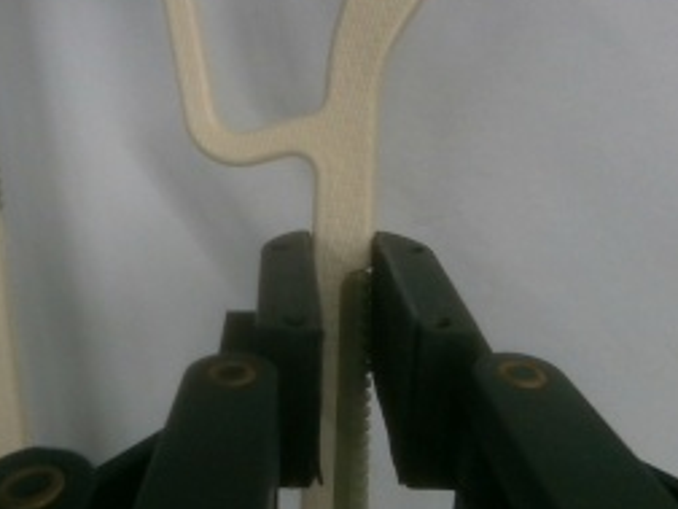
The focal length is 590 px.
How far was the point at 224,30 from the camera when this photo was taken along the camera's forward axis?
0.14 meters

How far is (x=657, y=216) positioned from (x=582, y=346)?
4.0cm

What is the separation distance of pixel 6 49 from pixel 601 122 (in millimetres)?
154

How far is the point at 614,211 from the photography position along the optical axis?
0.526 feet

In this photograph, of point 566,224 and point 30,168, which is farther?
point 566,224

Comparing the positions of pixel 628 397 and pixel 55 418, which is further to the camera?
pixel 628 397

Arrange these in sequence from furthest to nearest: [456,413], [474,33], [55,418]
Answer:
1. [474,33]
2. [55,418]
3. [456,413]

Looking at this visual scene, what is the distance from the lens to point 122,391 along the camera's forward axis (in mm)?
138

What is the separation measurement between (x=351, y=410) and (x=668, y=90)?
5.17 inches

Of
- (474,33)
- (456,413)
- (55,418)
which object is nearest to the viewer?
(456,413)

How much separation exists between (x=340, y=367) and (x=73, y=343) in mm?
77

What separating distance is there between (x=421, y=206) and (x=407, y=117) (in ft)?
0.08

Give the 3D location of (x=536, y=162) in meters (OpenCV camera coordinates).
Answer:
(0.051, -0.024, 0.157)

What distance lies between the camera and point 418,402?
0.243 feet

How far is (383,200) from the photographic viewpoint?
0.15 metres

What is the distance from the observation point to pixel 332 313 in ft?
0.31

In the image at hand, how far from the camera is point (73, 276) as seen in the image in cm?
13.7

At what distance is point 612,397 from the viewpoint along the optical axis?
0.16 m

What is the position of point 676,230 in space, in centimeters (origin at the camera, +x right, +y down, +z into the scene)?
(8.9, -0.7, 16.4)

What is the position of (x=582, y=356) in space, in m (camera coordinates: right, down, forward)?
(0.063, 0.026, 0.158)

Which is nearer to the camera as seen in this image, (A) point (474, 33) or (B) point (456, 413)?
(B) point (456, 413)

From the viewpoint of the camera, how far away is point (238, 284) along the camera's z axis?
14.3 cm

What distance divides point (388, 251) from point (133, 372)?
0.08 meters
